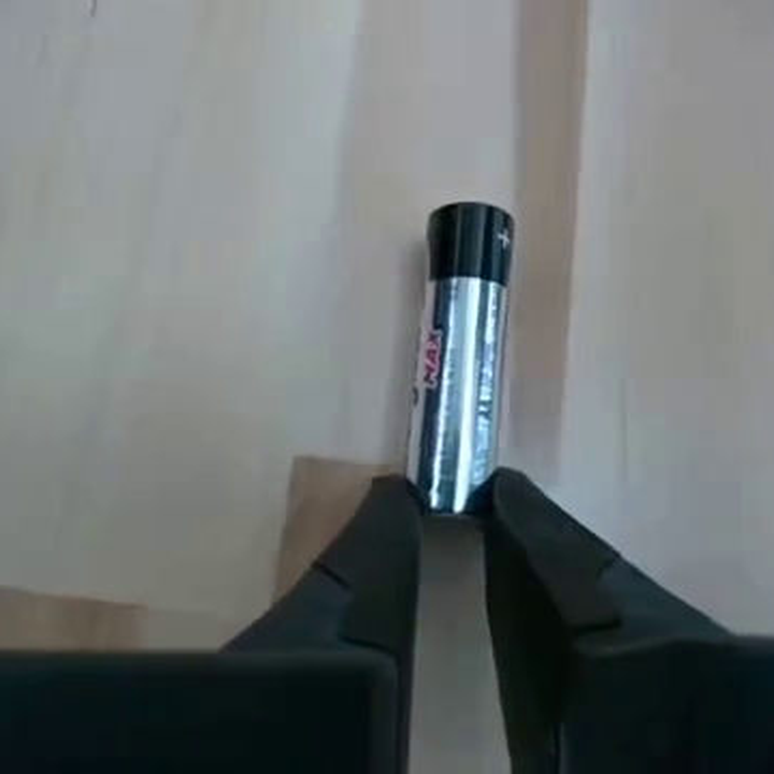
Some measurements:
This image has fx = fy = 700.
how far left or right do the fingers have to go to be in line with the silver battery seen at (456, 364) right 0.2 cm
In the gripper's own coordinates, how far up or down is the silver battery seen at (456, 364) from its approach axis? up 2.5 cm
